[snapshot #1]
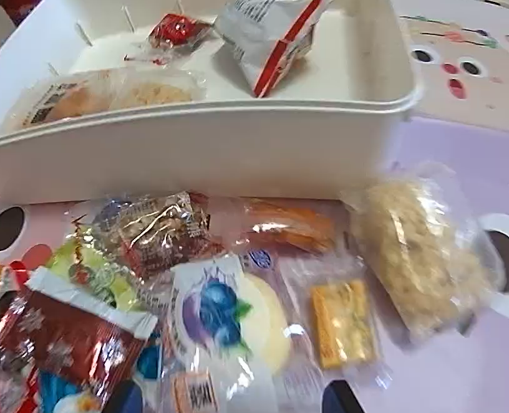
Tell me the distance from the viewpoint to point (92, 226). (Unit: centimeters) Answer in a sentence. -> I'd say 20.5 centimetres.
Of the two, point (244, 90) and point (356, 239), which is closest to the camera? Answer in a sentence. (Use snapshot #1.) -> That's point (356, 239).
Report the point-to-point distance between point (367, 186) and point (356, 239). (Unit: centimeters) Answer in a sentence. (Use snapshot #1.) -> That's roughly 2.9 centimetres.
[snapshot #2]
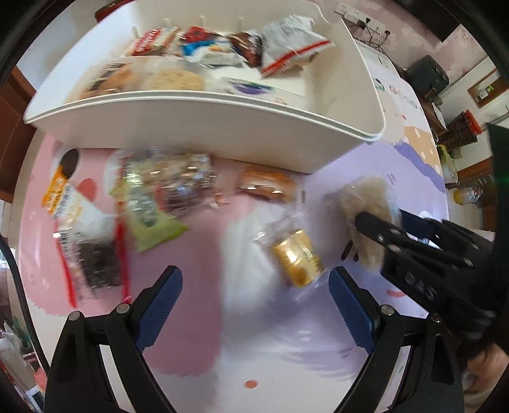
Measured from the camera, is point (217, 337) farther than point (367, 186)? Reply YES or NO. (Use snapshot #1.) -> NO.
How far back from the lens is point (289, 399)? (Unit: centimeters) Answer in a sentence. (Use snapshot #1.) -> I'd say 17.0 centimetres.
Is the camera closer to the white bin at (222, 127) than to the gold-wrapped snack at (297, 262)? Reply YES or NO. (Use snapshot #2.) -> YES.
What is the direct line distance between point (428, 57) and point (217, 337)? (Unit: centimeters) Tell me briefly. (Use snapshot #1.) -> About 29.0 centimetres apart.
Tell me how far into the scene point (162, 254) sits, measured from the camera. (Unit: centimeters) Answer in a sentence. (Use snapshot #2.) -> It's about 14.8 centimetres away.
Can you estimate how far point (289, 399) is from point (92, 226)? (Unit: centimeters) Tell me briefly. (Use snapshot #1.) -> About 14.4 centimetres.
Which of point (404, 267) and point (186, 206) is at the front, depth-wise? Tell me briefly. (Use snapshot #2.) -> point (404, 267)
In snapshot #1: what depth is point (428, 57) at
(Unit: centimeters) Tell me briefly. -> Around 29.3 centimetres.
